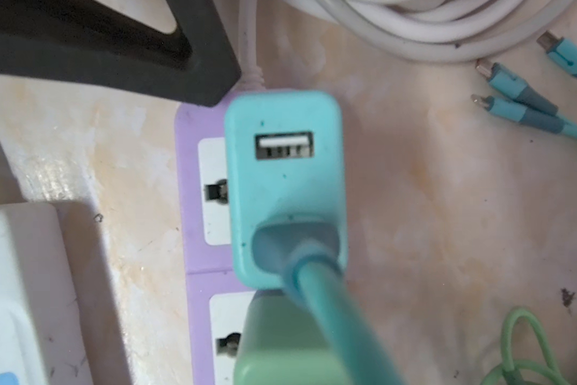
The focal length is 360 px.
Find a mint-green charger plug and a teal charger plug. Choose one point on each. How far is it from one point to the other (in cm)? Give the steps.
Mint-green charger plug: at (293, 371), depth ≈ 7.6 cm
Teal charger plug: at (285, 185), depth ≈ 7.7 cm
Difference across the image ≈ 3.7 cm
Depth difference = 7.7 - 7.6 = 0.1 cm
Straight-line distance = √(difference across the image² + depth difference²) = √(3.7² + 0.1²) = 3.7 cm
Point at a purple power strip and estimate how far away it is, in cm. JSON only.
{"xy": [191, 242], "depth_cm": 12.2}
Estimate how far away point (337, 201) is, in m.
0.08
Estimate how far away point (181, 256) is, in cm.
15.2
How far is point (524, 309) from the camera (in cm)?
15.8
